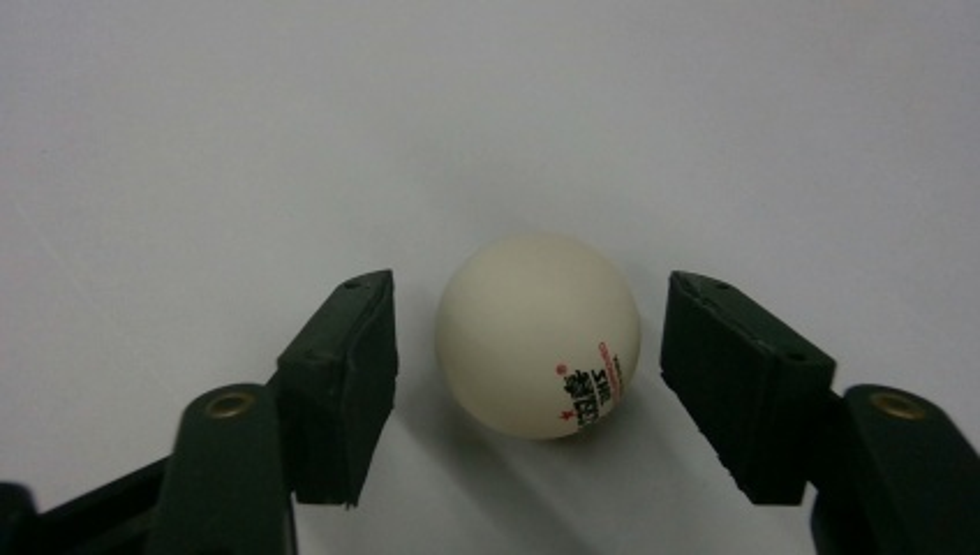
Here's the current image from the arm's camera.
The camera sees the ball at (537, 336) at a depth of 3.2 in.
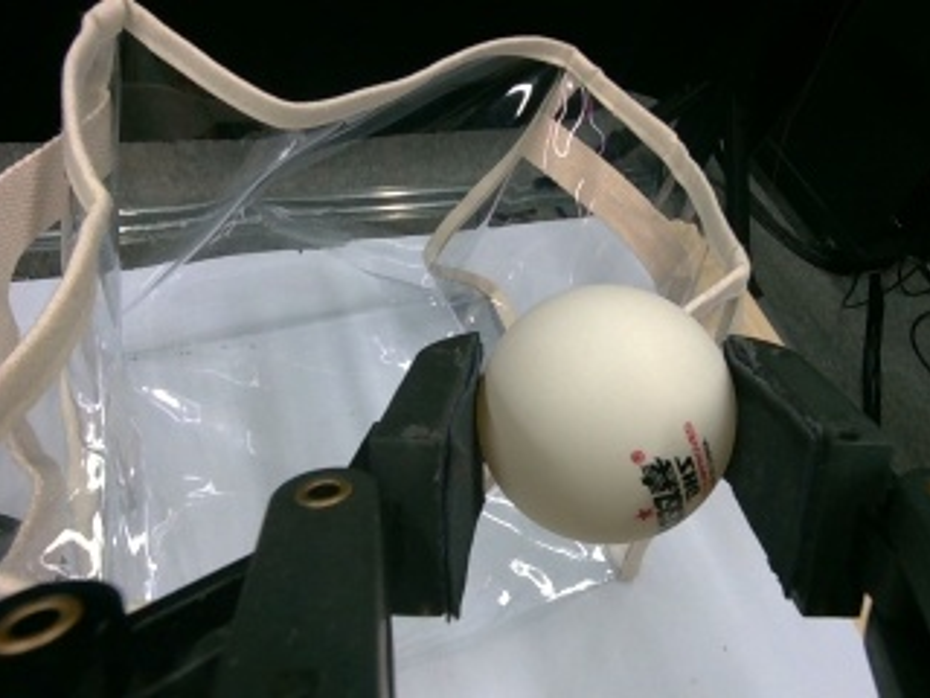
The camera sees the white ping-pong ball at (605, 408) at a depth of 3.2 in.
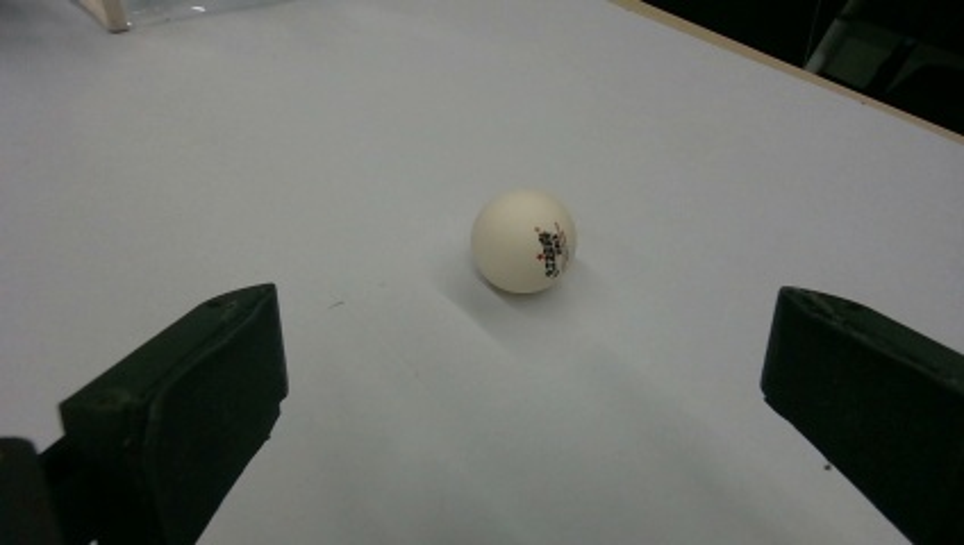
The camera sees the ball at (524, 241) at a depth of 6.7 in.
